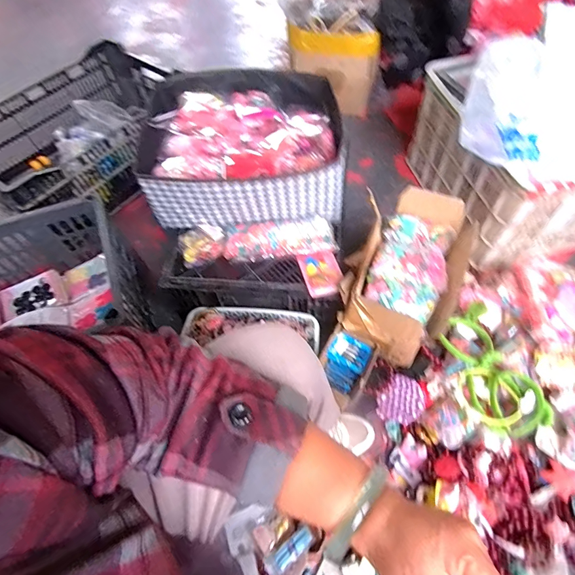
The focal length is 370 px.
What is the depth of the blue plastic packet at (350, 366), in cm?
77.4
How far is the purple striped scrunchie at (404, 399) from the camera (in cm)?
77.3
